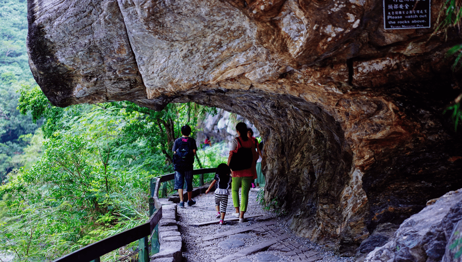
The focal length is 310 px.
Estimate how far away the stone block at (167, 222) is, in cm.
559.8
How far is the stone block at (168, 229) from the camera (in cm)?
535.9
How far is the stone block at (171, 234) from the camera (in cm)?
501.0
